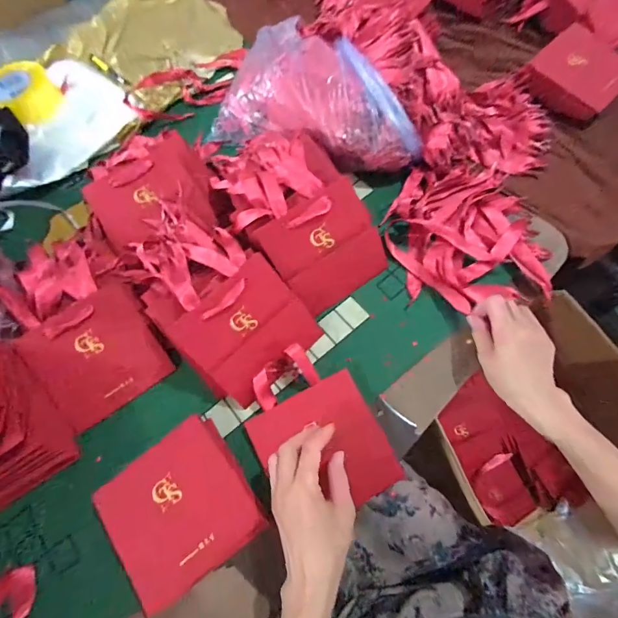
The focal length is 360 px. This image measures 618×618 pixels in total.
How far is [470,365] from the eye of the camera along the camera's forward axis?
1.477 feet

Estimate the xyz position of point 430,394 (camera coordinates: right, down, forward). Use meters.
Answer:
(0.148, 0.104, 0.443)

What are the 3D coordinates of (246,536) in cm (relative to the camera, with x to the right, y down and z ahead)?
(-6.6, 23.9, 38.1)

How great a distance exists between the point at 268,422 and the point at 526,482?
0.670m

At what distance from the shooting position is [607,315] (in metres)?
0.904

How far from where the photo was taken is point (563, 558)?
2.491 ft

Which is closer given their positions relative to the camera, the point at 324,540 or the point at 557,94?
the point at 324,540

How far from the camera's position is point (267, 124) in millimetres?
578

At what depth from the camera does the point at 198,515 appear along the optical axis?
390 mm

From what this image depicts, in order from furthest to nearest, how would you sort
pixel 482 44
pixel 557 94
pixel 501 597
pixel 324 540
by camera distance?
pixel 482 44, pixel 557 94, pixel 501 597, pixel 324 540

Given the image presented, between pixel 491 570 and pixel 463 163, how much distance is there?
547mm

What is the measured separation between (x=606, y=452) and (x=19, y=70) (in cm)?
102.1

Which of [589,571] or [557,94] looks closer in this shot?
[557,94]

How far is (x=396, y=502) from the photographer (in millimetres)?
494

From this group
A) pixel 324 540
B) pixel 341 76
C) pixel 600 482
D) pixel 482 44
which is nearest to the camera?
pixel 324 540

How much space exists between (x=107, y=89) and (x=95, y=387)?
0.561 metres

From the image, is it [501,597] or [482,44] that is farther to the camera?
[482,44]

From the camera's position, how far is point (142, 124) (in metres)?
0.638

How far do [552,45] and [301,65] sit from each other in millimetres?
477

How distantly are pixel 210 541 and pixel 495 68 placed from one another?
3.037 ft

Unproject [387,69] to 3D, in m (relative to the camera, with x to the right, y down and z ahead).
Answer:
(0.110, -0.339, 0.512)

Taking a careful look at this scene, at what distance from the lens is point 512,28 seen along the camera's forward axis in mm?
697

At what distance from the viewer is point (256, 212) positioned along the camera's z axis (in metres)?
0.450
